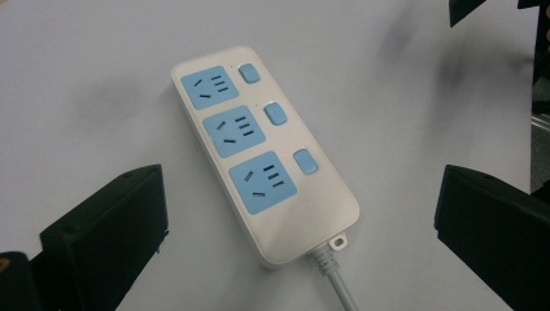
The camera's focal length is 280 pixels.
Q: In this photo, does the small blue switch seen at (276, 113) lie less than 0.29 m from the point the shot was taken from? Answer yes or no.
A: yes
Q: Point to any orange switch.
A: not in frame
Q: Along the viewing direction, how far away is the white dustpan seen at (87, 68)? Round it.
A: not visible
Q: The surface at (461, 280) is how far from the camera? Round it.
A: roughly 0.20 m
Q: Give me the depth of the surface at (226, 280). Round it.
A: roughly 0.18 m
